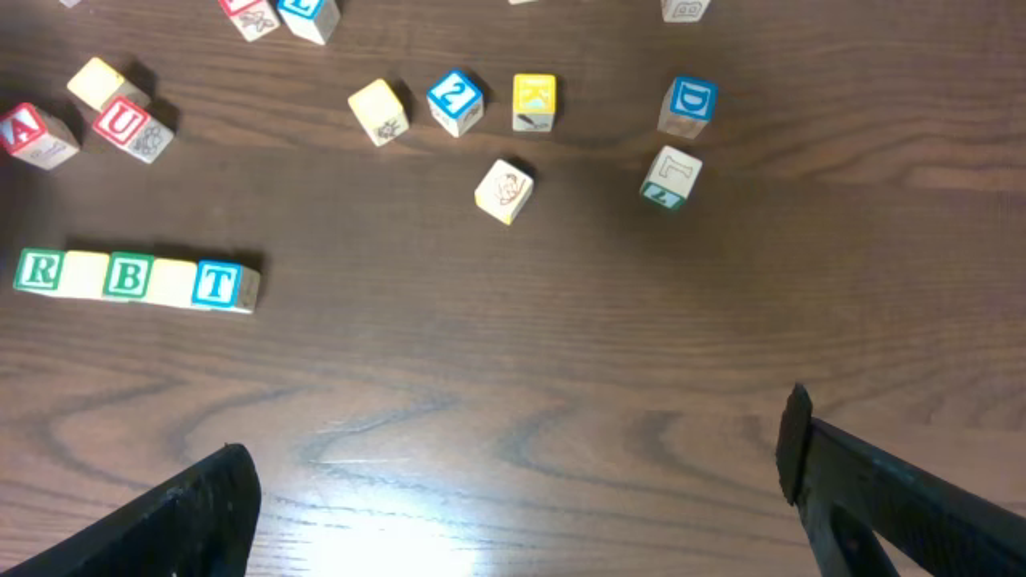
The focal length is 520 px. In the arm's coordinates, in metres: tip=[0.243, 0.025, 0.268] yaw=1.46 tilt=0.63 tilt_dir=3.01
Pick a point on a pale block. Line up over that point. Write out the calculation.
Pale block: pixel (504, 191)
Where the gripper would land: (500, 416)
Error right in the picture ≈ 0.000 m
Error up in the picture ≈ 0.153 m
Picture right, in the arm's axes = (cos(yaw), sin(yaw)) = (cos(1.46), sin(1.46)) = (0.111, 0.994)
Picture up, in the arm's axes = (-sin(yaw), cos(yaw)) = (-0.994, 0.111)
Move = error right * picture right + error up * picture up = 0.000 * (0.111, 0.994) + 0.153 * (-0.994, 0.111) = (-0.152, 0.017) m
Goal = tip + move = (0.243, 0.025) + (-0.152, 0.017) = (0.091, 0.042) m
Distance to move = sqrt((-0.152)^2 + 0.017^2) = 0.153 m
Lined up before the move (within 0.02 m)? 0.153 >= 0.02, so no
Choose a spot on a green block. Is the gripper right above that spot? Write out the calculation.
Green block: pixel (130, 270)
Where the gripper would land: (500, 416)
Error right in the picture ≈ -0.251 m
Error up in the picture ≈ 0.094 m
Picture right, in the arm's axes = (cos(yaw), sin(yaw)) = (cos(1.46), sin(1.46)) = (0.111, 0.994)
Picture up, in the arm's axes = (-sin(yaw), cos(yaw)) = (-0.994, 0.111)
Move = error right * picture right + error up * picture up = -0.251 * (0.111, 0.994) + 0.094 * (-0.994, 0.111) = (-0.121, -0.239) m
Goal = tip + move = (0.243, 0.025) + (-0.121, -0.239) = (0.122, -0.214) m
Distance to move = sqrt((-0.121)^2 + (-0.239)^2) = 0.268 m
Lined up (within 0.02 m)? 0.268 >= 0.02, so no
